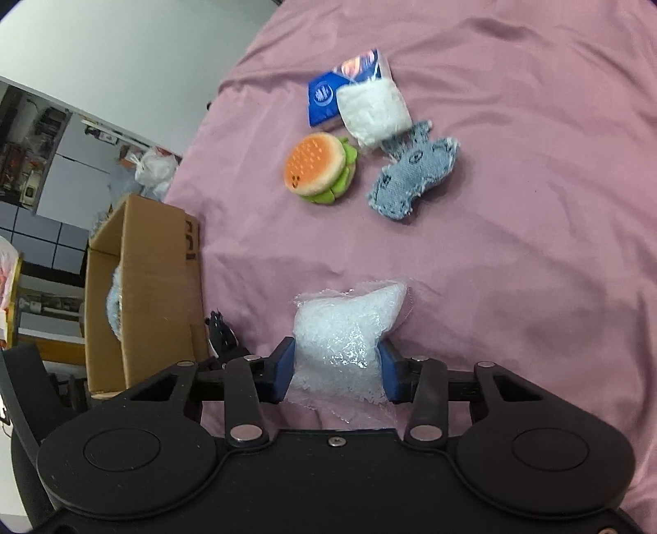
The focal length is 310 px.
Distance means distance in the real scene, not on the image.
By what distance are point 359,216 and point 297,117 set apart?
13.2 centimetres

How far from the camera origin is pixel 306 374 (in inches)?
5.39

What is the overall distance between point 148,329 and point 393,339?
8.12 inches

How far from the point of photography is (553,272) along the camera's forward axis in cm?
12.0

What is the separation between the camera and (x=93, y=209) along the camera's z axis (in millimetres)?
1797

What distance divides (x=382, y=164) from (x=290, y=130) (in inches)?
4.54

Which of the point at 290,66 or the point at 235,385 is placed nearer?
the point at 235,385

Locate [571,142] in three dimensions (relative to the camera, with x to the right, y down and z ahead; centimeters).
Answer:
(13.0, -7.1, 12.1)

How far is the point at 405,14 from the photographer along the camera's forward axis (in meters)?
0.211

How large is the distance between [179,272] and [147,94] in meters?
1.139

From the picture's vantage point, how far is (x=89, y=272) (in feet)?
1.007

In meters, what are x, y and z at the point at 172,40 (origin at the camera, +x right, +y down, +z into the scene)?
(-0.677, -0.950, 0.858)

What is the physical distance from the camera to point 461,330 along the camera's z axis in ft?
0.472

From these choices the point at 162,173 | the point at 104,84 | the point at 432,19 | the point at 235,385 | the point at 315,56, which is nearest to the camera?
the point at 235,385

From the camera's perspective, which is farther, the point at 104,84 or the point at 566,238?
the point at 104,84

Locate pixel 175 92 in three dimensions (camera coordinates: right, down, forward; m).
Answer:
(-0.679, -0.754, 1.004)

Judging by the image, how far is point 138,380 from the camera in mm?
203

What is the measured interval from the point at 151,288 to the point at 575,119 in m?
0.348

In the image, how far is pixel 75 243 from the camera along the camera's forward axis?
2078mm

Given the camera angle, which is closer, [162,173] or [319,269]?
[319,269]

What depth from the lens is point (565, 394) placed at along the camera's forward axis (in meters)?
0.102

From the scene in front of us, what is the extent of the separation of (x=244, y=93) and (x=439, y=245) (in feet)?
1.038

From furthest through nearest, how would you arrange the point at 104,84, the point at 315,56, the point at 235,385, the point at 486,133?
the point at 104,84, the point at 315,56, the point at 486,133, the point at 235,385
